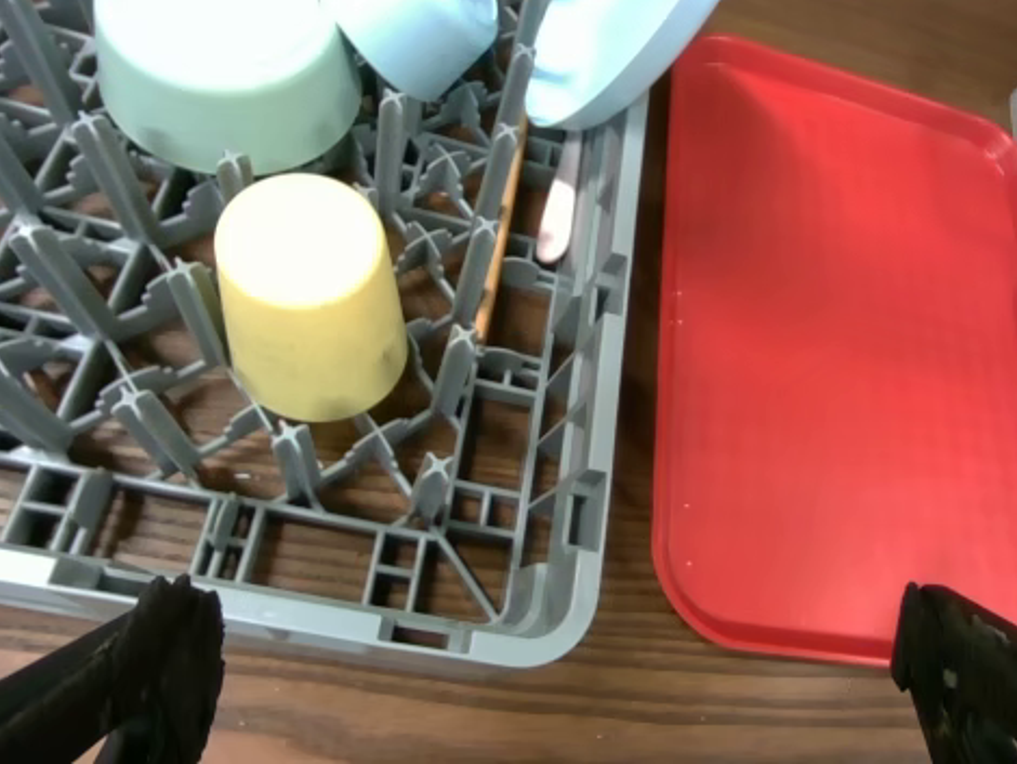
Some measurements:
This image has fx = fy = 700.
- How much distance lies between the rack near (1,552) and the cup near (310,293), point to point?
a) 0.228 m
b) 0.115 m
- b
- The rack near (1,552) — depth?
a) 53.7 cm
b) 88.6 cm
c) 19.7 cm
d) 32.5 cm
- c
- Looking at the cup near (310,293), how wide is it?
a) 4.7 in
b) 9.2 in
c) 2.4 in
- c
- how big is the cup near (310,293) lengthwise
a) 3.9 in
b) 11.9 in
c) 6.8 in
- a
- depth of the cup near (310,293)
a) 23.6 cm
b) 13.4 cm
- a
